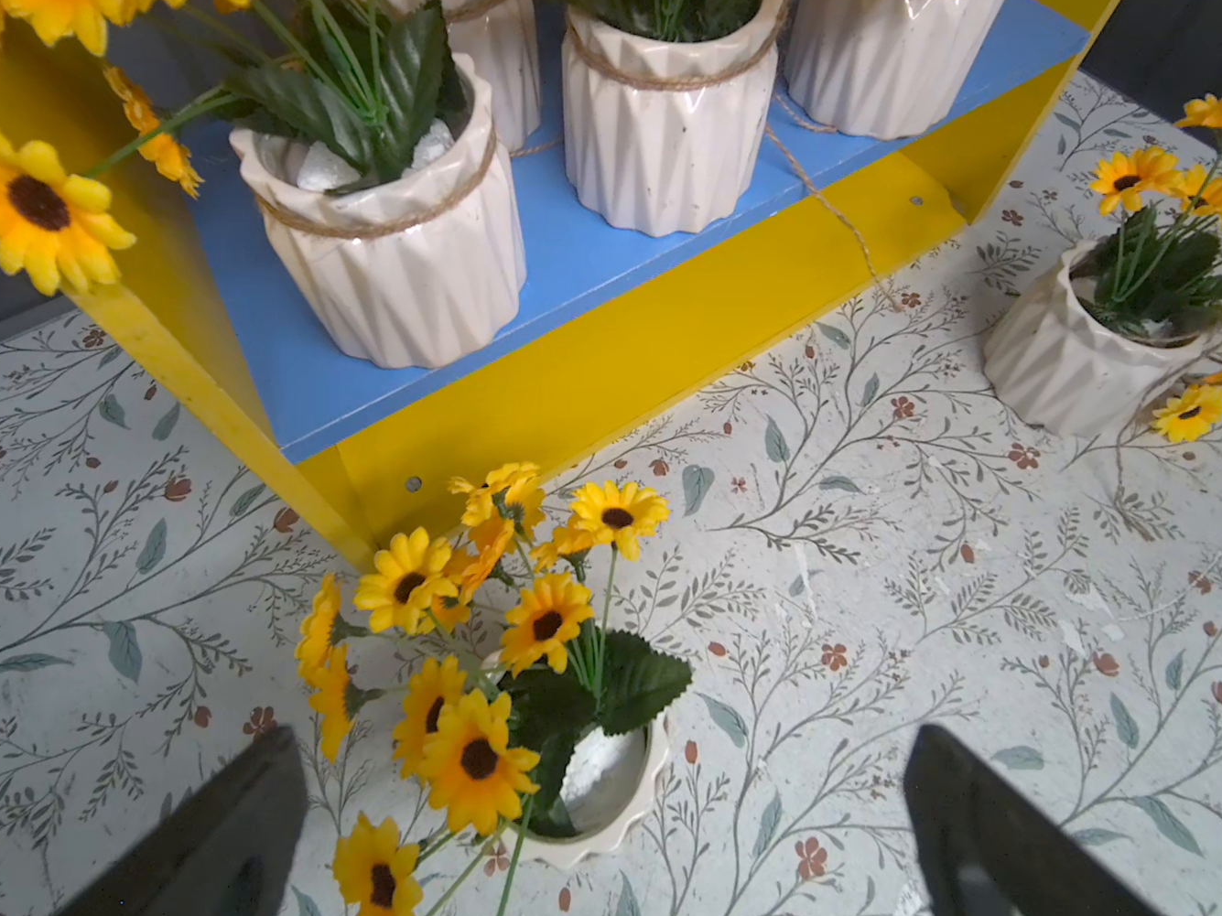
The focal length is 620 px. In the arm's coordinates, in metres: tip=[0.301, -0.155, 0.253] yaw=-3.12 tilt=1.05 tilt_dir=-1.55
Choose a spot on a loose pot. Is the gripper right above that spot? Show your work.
Loose pot: at (584, 843)
Where the gripper would land: (606, 807)
Error right in the image: about -0.008 m
Error up in the image: about -0.011 m
Image right, in the arm's axes = (cos(yaw), sin(yaw)) = (cos(-3.12), sin(-3.12)) = (-1.000, -0.022)
Image up, in the arm's axes = (-sin(yaw), cos(yaw)) = (0.022, -1.000)
Move = error right * image right + error up * image up = -0.008 * (-1.000, -0.022) + (-0.011) * (0.022, -1.000) = (0.008, 0.011) m
Goal = tip + move = (0.301, -0.155) + (0.008, 0.011) = (0.309, -0.144) m
Distance to move = sqrt(0.008^2 + 0.011^2) = 0.014 m
Lined up (within 0.02 m)? 0.014 < 0.02, so yes
